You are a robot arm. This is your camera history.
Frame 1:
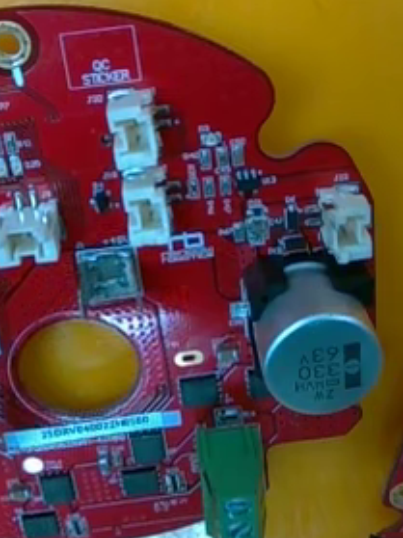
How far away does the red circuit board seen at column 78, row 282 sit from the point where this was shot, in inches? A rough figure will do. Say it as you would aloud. four inches
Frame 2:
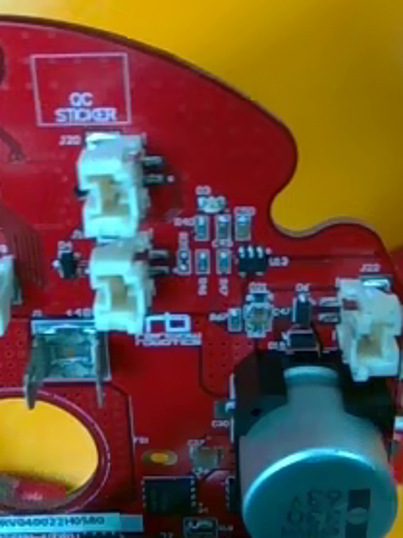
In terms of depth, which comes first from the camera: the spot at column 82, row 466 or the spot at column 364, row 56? the spot at column 364, row 56
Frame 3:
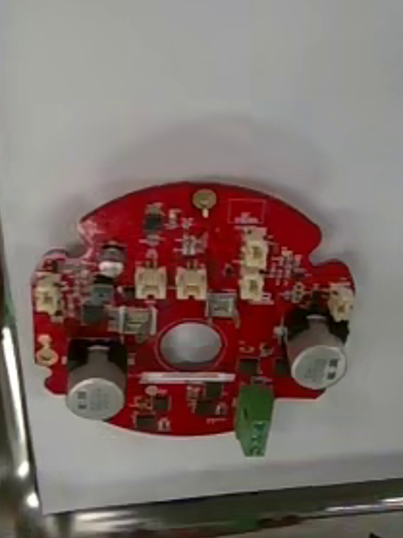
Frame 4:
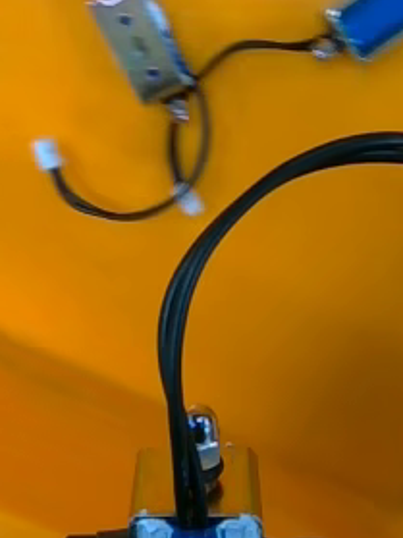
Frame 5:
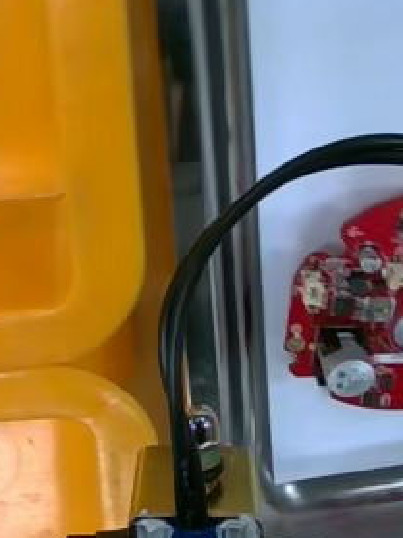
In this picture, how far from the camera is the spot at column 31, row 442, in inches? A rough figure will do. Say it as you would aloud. eleven inches
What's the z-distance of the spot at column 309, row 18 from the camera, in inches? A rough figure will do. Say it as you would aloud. nine inches
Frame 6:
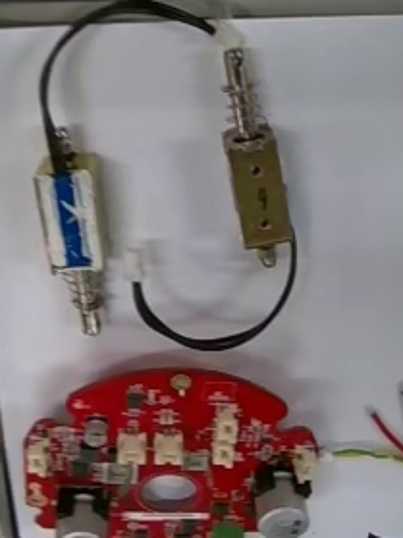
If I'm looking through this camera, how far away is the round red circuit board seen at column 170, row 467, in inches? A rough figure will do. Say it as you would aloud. ten inches
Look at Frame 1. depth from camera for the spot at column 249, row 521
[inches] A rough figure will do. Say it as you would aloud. five inches
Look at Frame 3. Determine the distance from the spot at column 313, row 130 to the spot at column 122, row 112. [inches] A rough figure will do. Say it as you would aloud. two inches
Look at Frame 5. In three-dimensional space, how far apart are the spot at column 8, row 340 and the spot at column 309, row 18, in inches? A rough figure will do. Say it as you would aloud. five inches
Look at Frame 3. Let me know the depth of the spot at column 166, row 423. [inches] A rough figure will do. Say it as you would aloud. ten inches
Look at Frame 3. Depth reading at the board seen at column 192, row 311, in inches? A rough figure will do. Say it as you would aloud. nine inches
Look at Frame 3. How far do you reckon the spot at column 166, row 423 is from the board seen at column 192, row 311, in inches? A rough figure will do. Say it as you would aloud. two inches
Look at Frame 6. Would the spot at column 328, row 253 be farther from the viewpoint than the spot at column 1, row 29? yep
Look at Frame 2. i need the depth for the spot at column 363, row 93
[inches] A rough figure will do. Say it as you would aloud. eight inches
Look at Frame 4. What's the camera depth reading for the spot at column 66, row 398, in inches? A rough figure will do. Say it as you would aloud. nine inches
